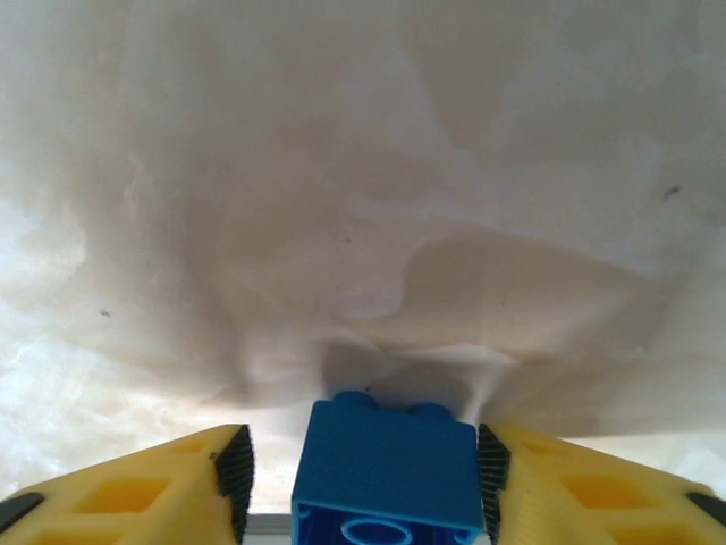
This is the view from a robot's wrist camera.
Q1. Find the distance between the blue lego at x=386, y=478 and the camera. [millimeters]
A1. ~75 millimeters.

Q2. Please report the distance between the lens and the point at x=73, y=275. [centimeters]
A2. ~7.9 centimeters.

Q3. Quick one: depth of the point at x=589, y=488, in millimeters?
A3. ~70 millimeters.

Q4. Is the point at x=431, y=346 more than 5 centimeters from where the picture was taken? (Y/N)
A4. Y.

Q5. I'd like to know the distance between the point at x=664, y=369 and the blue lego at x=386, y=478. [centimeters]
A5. ~5.2 centimeters.

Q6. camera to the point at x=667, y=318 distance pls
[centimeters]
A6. ~7.0 centimeters.

